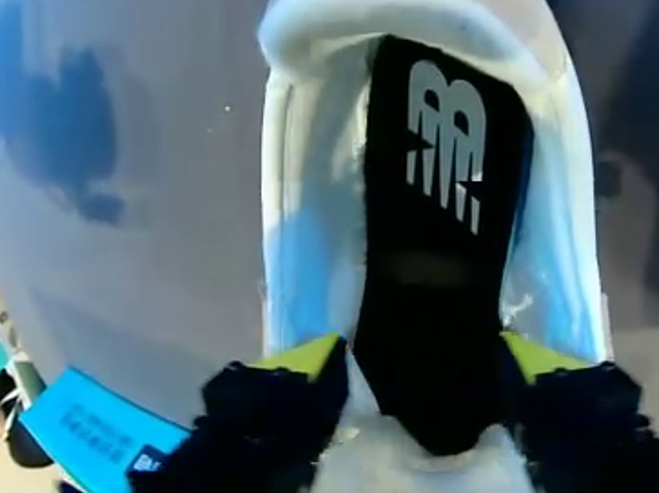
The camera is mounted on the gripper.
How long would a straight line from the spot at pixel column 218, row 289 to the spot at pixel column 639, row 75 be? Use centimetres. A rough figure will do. Straight line: 27 cm.
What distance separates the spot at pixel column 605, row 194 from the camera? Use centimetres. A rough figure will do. 14 cm or so.
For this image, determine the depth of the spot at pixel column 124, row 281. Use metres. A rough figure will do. I'd say 0.30 m.
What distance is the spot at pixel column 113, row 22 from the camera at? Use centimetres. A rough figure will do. Roughly 20 cm.
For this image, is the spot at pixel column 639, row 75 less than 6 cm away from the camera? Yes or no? No.
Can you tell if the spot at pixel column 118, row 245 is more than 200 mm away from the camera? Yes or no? Yes.
